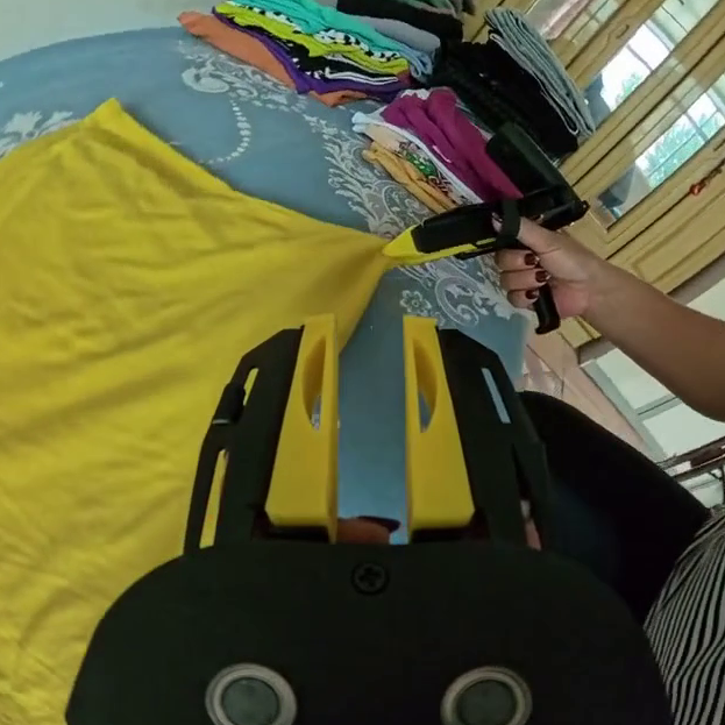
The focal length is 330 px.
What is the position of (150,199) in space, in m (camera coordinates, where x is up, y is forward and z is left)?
(0.188, 0.310, 0.255)

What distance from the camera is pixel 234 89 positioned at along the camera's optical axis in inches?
20.22

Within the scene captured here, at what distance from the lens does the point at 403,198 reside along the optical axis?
1.874ft

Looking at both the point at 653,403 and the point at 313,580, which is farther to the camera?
the point at 653,403

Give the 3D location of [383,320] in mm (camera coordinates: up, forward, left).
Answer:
(54, 419, -27)

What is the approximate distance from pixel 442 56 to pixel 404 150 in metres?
0.76

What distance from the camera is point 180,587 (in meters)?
0.05

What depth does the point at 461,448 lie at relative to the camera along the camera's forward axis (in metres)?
0.08

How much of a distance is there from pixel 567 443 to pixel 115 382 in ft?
1.80

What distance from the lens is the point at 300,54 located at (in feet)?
1.81

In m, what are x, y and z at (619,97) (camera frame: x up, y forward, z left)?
(1.380, 1.027, -1.395)

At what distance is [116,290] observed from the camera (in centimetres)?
26.1

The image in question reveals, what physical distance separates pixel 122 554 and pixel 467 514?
27.4cm

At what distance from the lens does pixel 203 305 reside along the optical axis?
0.30m

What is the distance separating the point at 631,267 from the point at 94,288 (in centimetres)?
245.4

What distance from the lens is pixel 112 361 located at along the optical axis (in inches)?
9.41

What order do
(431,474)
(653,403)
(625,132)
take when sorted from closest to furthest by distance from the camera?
(431,474), (625,132), (653,403)

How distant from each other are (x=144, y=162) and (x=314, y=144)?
12.92 inches

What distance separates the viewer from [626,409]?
203.2 cm

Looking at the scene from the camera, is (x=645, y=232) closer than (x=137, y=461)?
No

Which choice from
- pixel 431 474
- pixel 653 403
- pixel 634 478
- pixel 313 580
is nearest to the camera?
pixel 313 580

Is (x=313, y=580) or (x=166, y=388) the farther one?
(x=166, y=388)

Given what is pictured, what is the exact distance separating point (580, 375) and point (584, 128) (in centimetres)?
173.7
